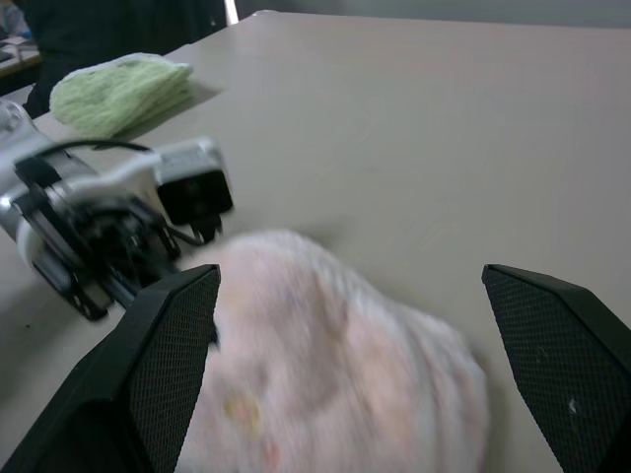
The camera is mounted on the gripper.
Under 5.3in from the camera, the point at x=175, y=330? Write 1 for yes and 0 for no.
1
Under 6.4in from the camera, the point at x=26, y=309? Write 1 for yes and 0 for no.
0
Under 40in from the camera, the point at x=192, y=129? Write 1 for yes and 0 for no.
1
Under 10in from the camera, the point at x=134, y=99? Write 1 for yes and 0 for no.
0
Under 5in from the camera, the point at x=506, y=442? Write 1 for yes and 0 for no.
0
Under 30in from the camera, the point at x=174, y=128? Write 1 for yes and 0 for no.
1
